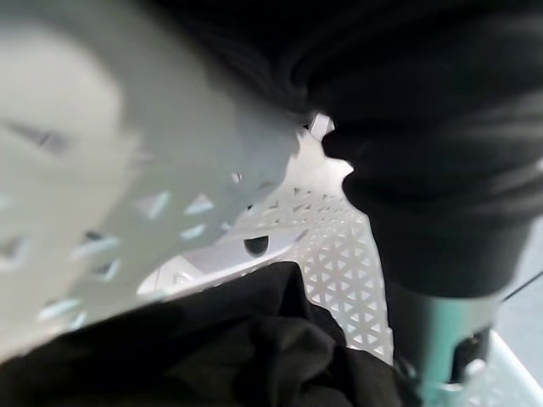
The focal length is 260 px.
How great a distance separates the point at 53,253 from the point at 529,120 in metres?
0.110

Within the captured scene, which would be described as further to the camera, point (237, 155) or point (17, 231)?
point (237, 155)

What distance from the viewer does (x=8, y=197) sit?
0.048 m

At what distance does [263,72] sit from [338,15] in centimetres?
3.5

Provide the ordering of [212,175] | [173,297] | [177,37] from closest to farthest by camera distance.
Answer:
[177,37] → [212,175] → [173,297]

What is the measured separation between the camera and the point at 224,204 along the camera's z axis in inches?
3.92

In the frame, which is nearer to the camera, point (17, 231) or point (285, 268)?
point (17, 231)

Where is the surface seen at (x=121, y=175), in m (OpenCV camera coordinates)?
(-0.041, -0.012, 0.069)

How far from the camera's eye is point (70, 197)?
64 mm

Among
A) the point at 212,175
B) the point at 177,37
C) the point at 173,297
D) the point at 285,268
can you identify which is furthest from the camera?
the point at 285,268

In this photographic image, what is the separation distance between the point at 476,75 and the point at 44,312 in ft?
0.345

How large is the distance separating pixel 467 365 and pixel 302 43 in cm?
9.8

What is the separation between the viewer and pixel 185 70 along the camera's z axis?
6.7 centimetres

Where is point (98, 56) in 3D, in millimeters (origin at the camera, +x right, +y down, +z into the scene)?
(-29, -27, 43)

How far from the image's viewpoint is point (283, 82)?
0.076 metres

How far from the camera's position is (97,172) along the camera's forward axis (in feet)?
0.212

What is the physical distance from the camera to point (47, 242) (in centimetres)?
6.6

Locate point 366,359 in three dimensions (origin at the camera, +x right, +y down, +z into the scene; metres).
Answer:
(0.040, 0.063, 0.120)

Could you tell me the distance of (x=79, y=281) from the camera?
0.076 meters

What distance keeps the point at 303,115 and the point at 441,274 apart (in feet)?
0.206

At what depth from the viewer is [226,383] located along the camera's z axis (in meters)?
0.112

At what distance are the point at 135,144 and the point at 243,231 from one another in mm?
59
